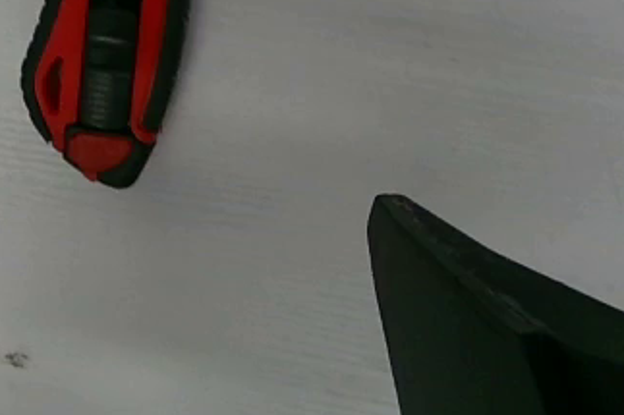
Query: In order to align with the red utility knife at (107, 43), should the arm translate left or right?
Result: Left for the red utility knife at (107, 43).
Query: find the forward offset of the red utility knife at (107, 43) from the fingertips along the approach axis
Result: 0.054 meters or so.
